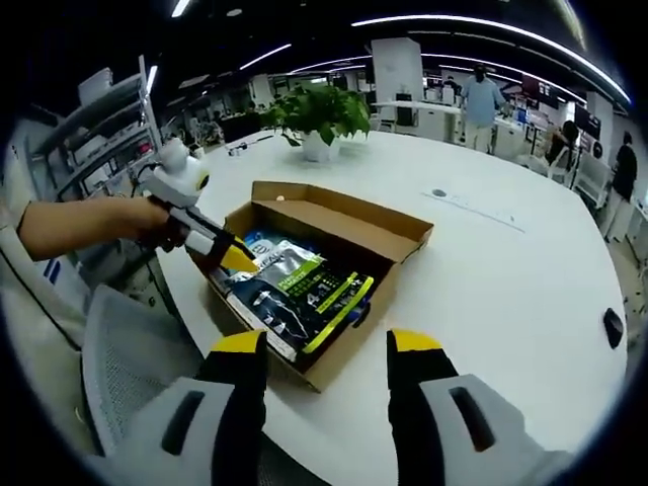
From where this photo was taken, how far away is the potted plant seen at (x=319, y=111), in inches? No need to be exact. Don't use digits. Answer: Twenty-three inches.
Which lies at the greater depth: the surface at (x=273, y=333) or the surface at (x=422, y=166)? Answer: The surface at (x=422, y=166).
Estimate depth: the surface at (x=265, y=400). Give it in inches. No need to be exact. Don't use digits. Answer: Eight inches.
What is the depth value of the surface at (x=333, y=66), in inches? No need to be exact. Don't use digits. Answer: One hundred eighty-six inches.
